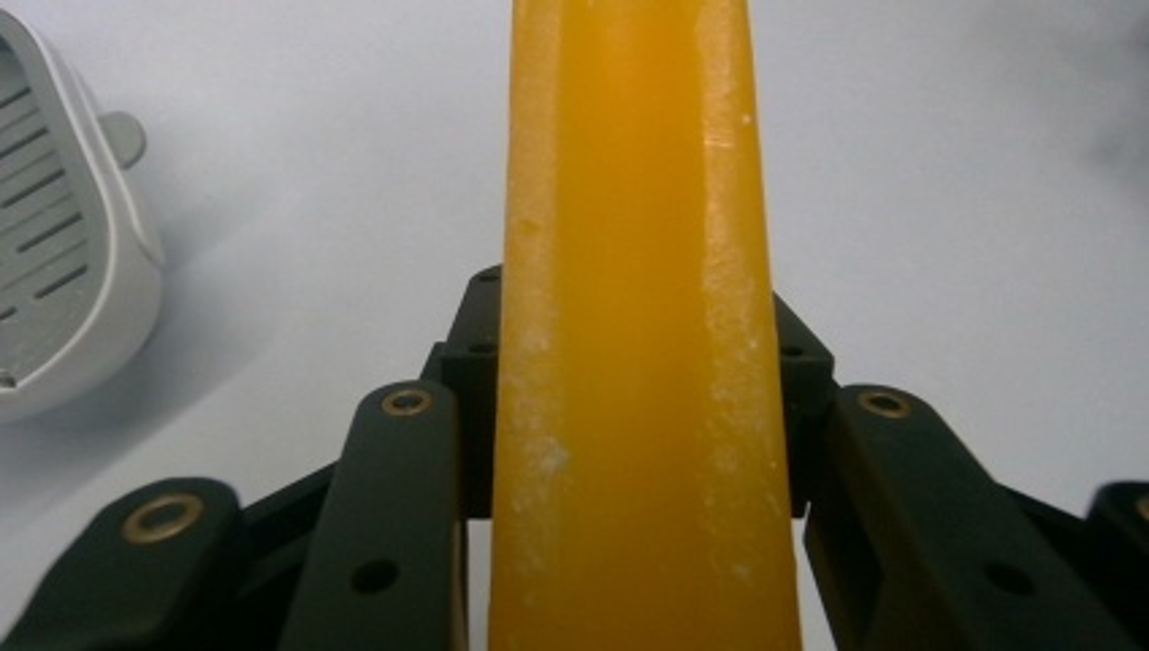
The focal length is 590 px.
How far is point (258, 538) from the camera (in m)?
0.068
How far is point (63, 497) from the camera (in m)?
0.183
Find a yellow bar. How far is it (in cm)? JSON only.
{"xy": [643, 554], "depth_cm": 6.7}
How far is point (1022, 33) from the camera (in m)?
0.316
